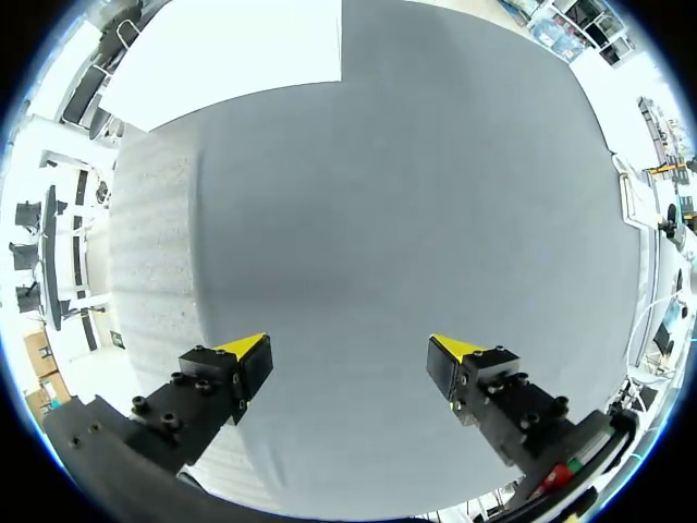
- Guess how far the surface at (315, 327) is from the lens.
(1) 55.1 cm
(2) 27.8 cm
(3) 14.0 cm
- (2)
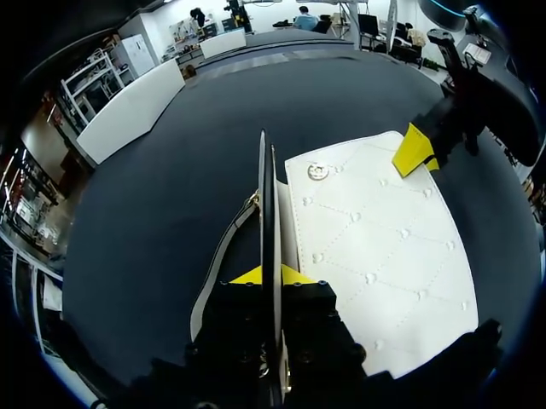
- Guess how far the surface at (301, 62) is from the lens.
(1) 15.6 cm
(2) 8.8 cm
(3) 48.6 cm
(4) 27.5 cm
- (3)
